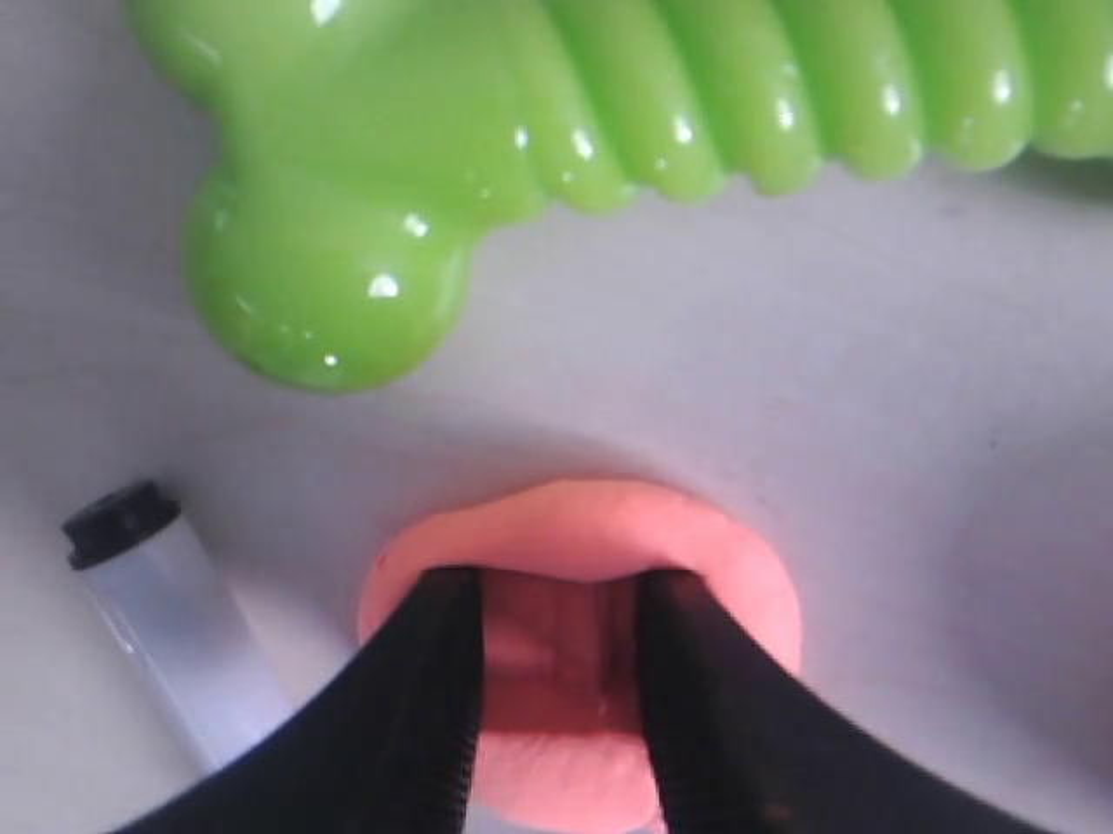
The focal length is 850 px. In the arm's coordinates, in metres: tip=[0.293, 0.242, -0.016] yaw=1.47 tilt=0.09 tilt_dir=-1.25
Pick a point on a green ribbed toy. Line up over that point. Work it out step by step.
Green ribbed toy: pixel (395, 129)
Spot straight below the gripper: (564, 623)
Gap right in the picture ~ -0.018 m
Gap up in the picture ~ 0.068 m
Picture right, in the arm's axes = (cos(yaw), sin(yaw)) = (cos(1.47), sin(1.47)) = (0.101, 0.995)
Picture up, in the arm's axes = (-sin(yaw), cos(yaw)) = (-0.995, 0.101)
Move = gap right * picture right + gap up * picture up = -0.018 * (0.101, 0.995) + 0.068 * (-0.995, 0.101) = (-0.069, -0.011) m
Target = tip + move = (0.293, 0.242) + (-0.069, -0.011) = (0.224, 0.231) m
Distance to move = sqrt((-0.069)**2 + (-0.011)**2) = 0.070 m
Lined up already (within 0.02 m)? 0.070 >= 0.02, so no
